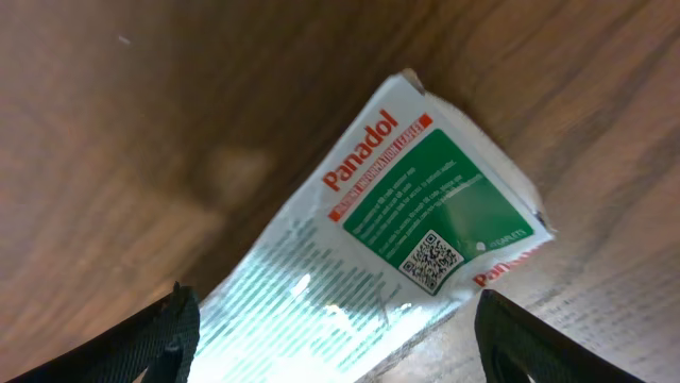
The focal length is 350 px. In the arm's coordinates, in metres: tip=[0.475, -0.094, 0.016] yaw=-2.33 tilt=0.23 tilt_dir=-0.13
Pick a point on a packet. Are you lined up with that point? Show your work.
Packet: pixel (409, 222)
Going straight down, the gripper lands at: (345, 279)
Error right in the image ~ 0.020 m
Error up in the image ~ 0.021 m
Image right, in the arm's axes = (cos(yaw), sin(yaw)) = (cos(-2.33), sin(-2.33)) = (-0.688, -0.725)
Image up, in the arm's axes = (-sin(yaw), cos(yaw)) = (0.725, -0.688)
Move = error right * image right + error up * image up = 0.020 * (-0.688, -0.725) + 0.021 * (0.725, -0.688) = (0.001, -0.029) m
New position = tip + move = (0.475, -0.094) + (0.001, -0.029) = (0.476, -0.123) m
Length of the move = sqrt(0.001**2 + (-0.029)**2) = 0.029 m
Lined up (within 0.02 m)? 0.029 >= 0.02, so no
